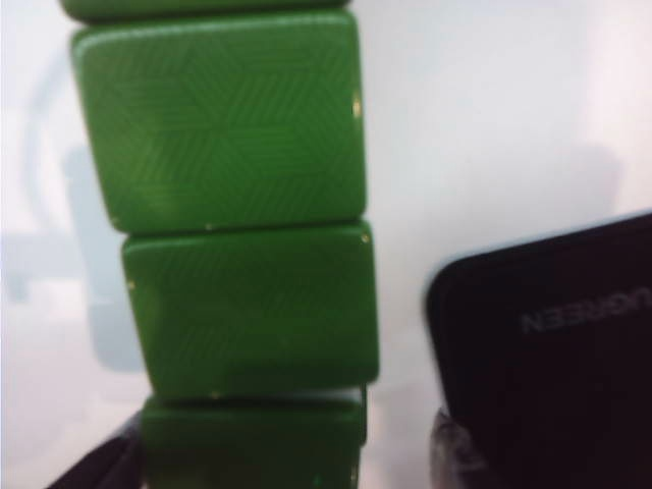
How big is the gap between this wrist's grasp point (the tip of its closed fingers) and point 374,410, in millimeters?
53

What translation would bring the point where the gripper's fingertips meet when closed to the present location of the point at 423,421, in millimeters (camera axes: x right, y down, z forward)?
(37, 16, 48)

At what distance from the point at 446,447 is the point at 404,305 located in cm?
4.6

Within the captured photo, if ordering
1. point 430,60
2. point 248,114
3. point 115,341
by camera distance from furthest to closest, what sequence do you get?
point 115,341 → point 430,60 → point 248,114

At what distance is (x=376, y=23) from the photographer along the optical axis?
106mm

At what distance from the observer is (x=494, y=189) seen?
119 millimetres

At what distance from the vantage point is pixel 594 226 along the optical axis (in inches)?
4.82

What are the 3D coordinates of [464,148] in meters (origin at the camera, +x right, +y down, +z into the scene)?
(0.032, -0.024, 0.116)

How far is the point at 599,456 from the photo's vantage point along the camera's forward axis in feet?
0.469

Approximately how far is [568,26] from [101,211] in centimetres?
12.2

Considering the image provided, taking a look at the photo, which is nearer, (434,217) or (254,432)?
(254,432)

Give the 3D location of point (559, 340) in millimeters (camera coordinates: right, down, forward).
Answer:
(63, 26, 129)

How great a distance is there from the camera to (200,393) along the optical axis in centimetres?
8.6

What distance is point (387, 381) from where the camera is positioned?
13.8 centimetres

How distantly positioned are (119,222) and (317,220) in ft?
0.105

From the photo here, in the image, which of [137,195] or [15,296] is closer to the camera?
[137,195]

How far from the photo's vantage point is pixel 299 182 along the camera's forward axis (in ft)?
0.241

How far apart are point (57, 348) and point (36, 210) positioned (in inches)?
1.61

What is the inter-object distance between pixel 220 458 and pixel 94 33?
7.6 centimetres

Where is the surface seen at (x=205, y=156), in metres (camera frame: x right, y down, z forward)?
(-0.020, -0.014, 0.072)

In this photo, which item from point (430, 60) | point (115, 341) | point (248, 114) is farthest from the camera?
point (115, 341)

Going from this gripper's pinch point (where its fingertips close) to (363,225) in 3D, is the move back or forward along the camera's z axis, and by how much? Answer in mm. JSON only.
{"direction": "back", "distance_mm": 17}

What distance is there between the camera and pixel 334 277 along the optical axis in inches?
3.09

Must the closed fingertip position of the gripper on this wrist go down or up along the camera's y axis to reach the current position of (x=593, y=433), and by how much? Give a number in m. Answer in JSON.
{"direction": "down", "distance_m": 0.019}

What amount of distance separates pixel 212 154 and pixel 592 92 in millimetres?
93

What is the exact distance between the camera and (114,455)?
0.081m

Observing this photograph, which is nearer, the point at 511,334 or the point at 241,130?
the point at 241,130
